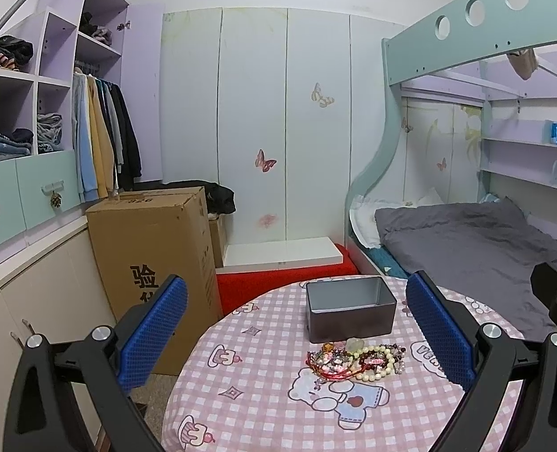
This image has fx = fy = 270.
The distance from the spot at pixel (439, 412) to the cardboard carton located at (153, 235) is 0.94 meters.
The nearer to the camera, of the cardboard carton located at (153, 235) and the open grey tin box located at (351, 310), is the open grey tin box.
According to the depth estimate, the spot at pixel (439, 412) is 0.25 meters from the camera.
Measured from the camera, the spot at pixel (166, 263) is 0.94 meters away.
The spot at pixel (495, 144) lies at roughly 1.50 meters from the camera.
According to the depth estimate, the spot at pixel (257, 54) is 1.36 meters from the camera.
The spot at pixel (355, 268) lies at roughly 1.44 meters from the camera.
